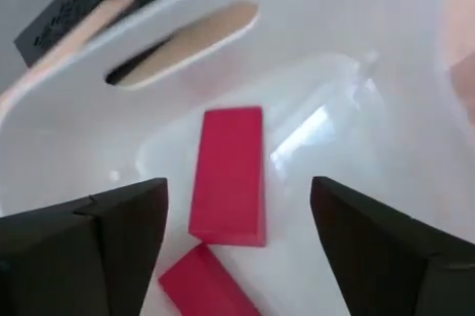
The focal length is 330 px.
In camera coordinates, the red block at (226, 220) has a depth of 15.0 centimetres.
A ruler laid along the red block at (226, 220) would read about 6.3 centimetres.
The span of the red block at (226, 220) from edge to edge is 3.2 centimetres.
